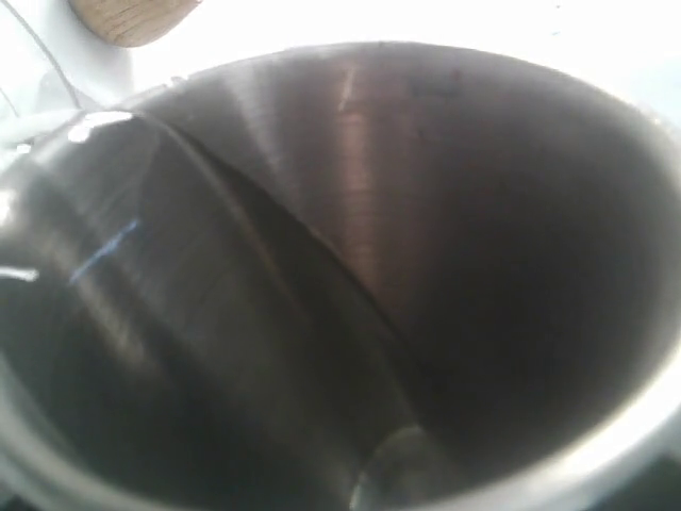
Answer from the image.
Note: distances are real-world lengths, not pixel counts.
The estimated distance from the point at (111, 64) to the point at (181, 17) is 6.3 cm.
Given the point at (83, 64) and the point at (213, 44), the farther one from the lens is the point at (213, 44).
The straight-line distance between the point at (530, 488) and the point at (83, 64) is 39.2 cm.
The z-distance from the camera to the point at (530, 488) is 5.7 cm.
